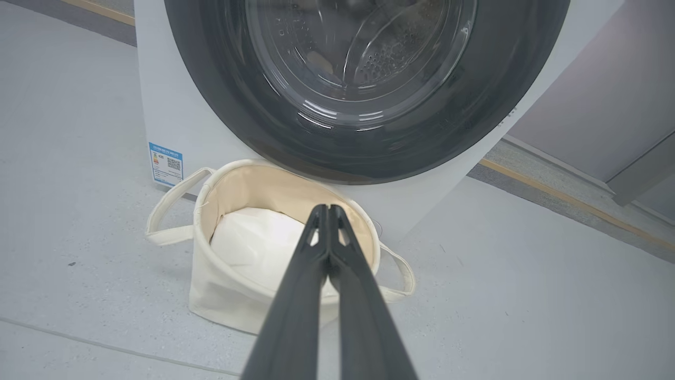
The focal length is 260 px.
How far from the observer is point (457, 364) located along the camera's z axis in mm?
562

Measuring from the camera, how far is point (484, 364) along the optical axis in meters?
0.583

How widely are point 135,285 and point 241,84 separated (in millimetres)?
392

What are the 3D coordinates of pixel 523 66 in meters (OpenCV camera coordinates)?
(0.229, -0.146, 0.317)

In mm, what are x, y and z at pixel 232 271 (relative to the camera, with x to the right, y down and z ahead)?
(-124, 103, 303)

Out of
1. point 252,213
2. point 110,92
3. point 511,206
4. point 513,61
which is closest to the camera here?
point 513,61

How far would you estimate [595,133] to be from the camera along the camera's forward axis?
1440 mm

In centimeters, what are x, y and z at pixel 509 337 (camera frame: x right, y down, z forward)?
(44.8, 40.6, 66.8)

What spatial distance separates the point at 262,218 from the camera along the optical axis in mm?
520

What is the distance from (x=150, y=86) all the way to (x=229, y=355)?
454mm

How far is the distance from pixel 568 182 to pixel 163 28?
186.5cm

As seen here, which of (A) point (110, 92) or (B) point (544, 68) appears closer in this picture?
(B) point (544, 68)

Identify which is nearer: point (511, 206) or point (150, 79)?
point (150, 79)

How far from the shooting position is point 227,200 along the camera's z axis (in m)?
0.478

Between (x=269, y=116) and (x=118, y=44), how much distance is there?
0.953m

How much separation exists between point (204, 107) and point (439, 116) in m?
0.374

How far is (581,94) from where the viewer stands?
130.9cm

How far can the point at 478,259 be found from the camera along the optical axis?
2.769 feet

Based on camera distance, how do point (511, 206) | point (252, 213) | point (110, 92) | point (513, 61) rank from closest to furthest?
point (513, 61), point (252, 213), point (110, 92), point (511, 206)

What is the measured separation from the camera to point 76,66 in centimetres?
75.2

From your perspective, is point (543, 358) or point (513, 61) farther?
point (543, 358)

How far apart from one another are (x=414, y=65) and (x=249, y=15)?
0.238m

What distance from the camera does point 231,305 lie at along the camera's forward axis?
14.26 inches
